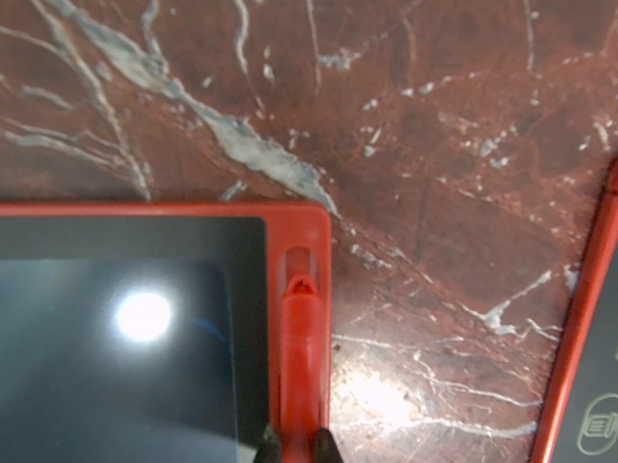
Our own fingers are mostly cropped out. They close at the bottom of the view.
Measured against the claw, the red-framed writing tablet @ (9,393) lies left.
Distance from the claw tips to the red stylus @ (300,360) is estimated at 1.0 in.
